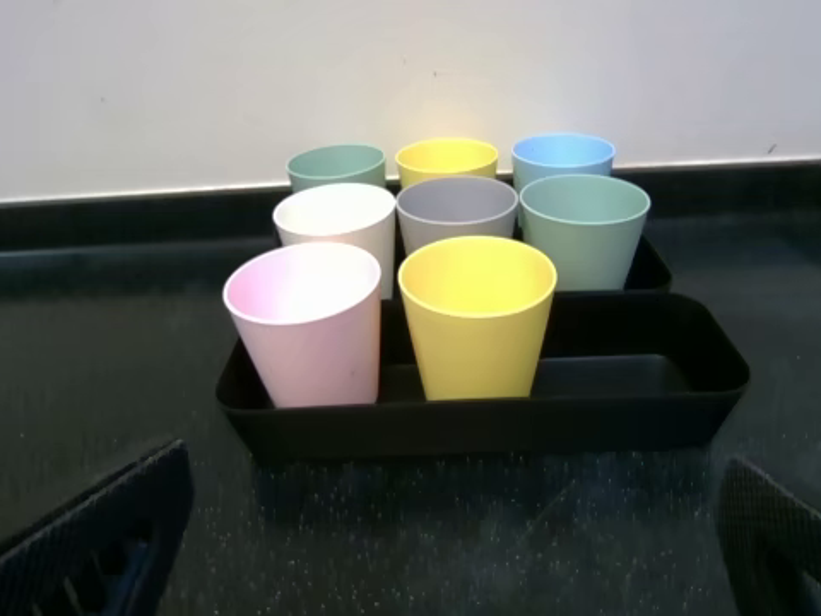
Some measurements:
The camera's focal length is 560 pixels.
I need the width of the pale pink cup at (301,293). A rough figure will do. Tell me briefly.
Probably around 7 centimeters.
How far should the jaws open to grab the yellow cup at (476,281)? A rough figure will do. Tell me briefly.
Roughly 6 centimeters.
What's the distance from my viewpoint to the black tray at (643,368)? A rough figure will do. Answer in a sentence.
The depth is 33 centimeters.
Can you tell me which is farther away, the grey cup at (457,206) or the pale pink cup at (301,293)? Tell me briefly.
The grey cup.
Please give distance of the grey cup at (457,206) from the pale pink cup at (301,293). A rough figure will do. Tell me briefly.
~13 centimeters
